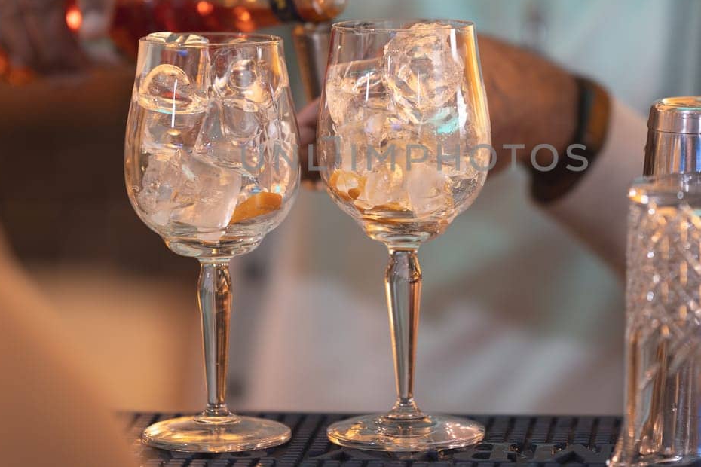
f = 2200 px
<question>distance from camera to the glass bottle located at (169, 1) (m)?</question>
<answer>Approximately 1.205 m</answer>
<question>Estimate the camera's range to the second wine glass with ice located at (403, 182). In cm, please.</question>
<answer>Approximately 103.3 cm</answer>
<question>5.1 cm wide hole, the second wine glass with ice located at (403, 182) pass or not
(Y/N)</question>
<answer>N</answer>
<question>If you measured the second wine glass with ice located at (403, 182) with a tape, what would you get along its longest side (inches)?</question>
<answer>Approximately 8.0 in</answer>
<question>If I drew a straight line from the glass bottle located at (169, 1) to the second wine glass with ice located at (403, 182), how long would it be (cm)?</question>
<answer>Approximately 23.6 cm</answer>
